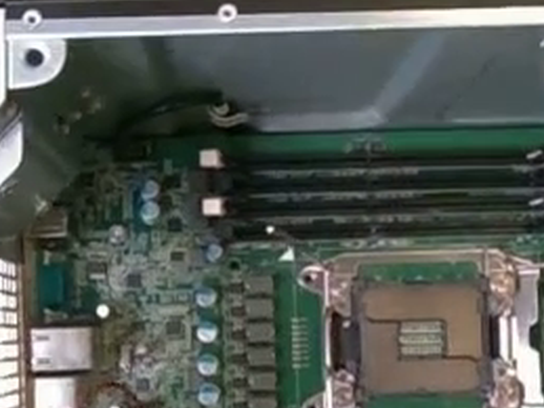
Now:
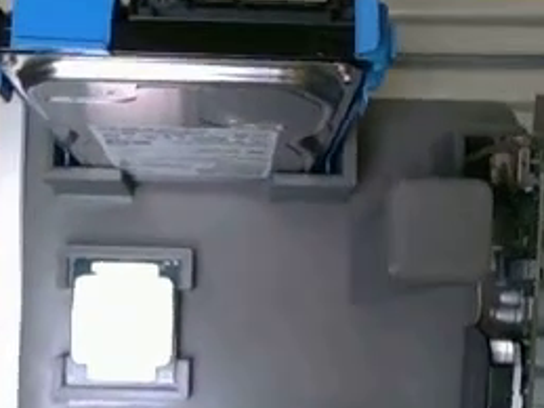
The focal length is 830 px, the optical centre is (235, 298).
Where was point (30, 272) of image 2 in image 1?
out of view
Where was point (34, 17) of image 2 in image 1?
out of view
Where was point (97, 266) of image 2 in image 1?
out of view
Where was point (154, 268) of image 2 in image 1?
out of view
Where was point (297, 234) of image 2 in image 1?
out of view
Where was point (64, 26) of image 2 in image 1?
out of view
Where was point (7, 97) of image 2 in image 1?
out of view
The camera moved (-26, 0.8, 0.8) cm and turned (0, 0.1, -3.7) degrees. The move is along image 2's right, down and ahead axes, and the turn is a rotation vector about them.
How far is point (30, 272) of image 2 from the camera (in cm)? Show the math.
Match in image 1: out of view, so can't triangulate
Depth by eye ≈ 36.1 cm
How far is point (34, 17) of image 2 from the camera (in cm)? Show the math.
Match in image 1: out of view, so can't triangulate
Depth by eye ≈ 21.1 cm
